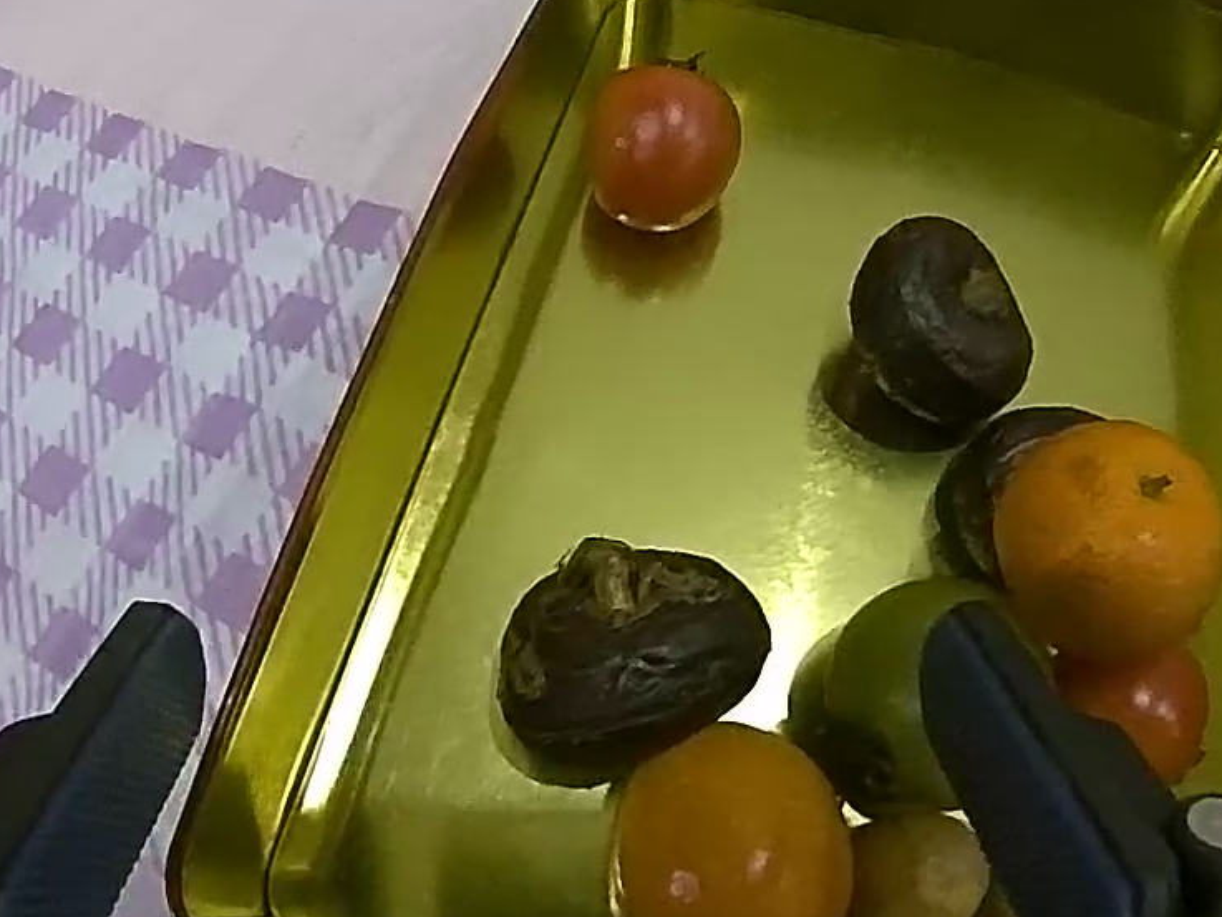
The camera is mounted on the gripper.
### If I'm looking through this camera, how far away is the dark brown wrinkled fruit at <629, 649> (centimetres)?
Estimated at 14 cm.

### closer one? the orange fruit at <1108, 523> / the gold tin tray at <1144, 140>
The closer one is the orange fruit.

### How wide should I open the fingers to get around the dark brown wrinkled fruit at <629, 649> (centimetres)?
Just about 4 cm.

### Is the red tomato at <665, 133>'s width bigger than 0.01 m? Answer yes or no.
yes

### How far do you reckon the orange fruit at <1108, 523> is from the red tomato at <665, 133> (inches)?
Somewhere around 4 in.

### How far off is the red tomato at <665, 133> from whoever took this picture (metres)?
Around 0.19 m.

